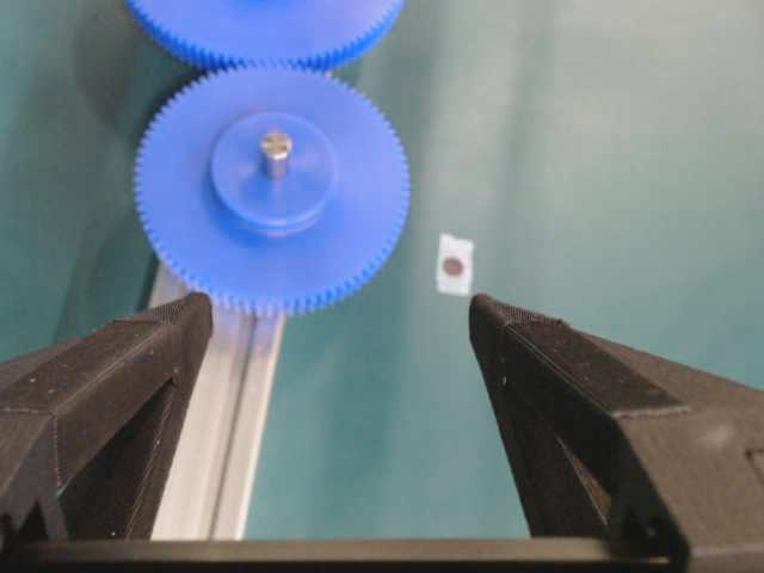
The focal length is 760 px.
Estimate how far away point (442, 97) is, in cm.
43.9
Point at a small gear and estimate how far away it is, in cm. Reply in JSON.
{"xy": [316, 35], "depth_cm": 37.4}
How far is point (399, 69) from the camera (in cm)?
44.2
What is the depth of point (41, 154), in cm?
39.4
